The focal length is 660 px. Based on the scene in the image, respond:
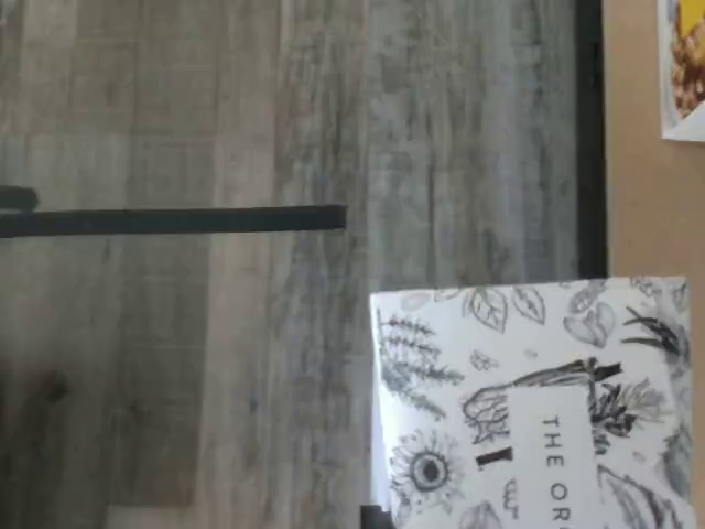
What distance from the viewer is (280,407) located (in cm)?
47.6

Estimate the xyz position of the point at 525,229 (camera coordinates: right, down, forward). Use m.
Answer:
(0.119, -0.034, 0.483)

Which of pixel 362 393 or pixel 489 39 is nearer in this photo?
pixel 362 393

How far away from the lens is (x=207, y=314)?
1.609 ft

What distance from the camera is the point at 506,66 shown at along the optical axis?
0.502 meters

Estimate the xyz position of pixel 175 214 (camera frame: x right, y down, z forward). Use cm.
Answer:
(-14.1, -4.7, 50.4)

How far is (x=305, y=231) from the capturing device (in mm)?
494

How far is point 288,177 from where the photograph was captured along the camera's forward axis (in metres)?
0.501

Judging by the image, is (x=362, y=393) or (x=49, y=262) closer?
(x=362, y=393)

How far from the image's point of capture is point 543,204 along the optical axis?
0.484 m

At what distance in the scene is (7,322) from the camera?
502 mm

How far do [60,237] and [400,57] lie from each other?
0.962ft

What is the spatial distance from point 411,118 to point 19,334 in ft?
1.099

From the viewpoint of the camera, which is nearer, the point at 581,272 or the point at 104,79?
the point at 581,272

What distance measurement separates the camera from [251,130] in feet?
1.672

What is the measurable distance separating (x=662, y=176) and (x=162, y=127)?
35.8 cm

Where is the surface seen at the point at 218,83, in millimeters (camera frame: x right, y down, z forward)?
(-111, -150, 518)

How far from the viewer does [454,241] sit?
19.07 inches

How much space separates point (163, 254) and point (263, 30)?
19.1 cm

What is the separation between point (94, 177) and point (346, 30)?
0.738 ft

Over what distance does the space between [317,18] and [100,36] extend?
0.571 feet
